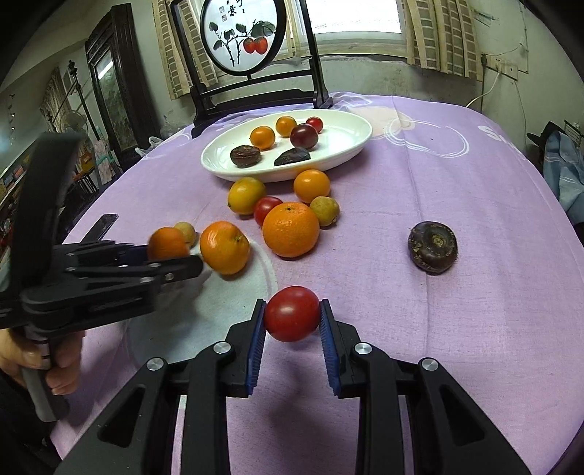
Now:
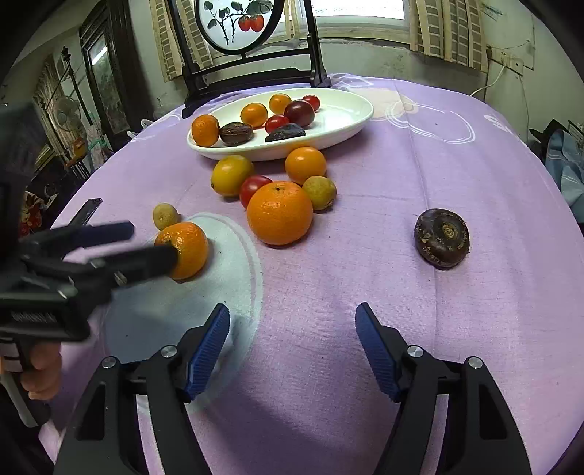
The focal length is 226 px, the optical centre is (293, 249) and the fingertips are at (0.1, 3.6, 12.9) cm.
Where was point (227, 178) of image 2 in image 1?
[242, 198]
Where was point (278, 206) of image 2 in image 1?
[290, 224]
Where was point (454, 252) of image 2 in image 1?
[443, 259]
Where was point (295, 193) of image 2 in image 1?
[304, 212]
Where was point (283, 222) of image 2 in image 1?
[294, 237]
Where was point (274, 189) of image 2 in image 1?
[285, 209]
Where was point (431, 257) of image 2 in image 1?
[422, 263]
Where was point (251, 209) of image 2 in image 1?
[266, 227]
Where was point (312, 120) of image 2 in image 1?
[316, 142]
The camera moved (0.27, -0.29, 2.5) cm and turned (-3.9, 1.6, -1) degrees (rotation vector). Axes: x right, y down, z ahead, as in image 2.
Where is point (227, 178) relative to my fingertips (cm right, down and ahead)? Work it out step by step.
In image 1: (242, 198)
Lens distortion: small
With the camera's turn undone = (242, 198) rotated by (3.9, -1.6, 1) degrees = (235, 180)
Disparity in x = 235 − 227 = 8 px, too small to triangulate
Depth ≈ 18.2 cm
Right of the camera ≈ -5.6 cm
Down from the camera ≈ -6.1 cm
Offset = (right, down, depth) − fingertips = (-5.6, -6.1, 18.2) − (0.1, 3.6, 12.9) = (-5.7, -9.7, 5.3) cm
Between the fingers? no
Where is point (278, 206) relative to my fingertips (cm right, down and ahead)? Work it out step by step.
In image 1: (290, 224)
Lens distortion: small
With the camera's turn undone = (290, 224) rotated by (3.9, -1.6, 1) degrees = (284, 208)
Disparity in x = 284 − 278 = 6 px, too small to triangulate
Depth ≈ 14.0 cm
Right of the camera = (x − centre x) × depth ÷ focal length = (278 − 293) × 14.0 ÷ 226 = -0.9 cm
Down from the camera = (y − centre y) × depth ÷ focal length = (206 − 249) × 14.0 ÷ 226 = -2.7 cm
Offset = (right, down, depth) − fingertips = (-0.9, -2.7, 14.0) − (0.1, 3.6, 12.9) = (-1.0, -6.3, 1.1) cm
Between the fingers? no
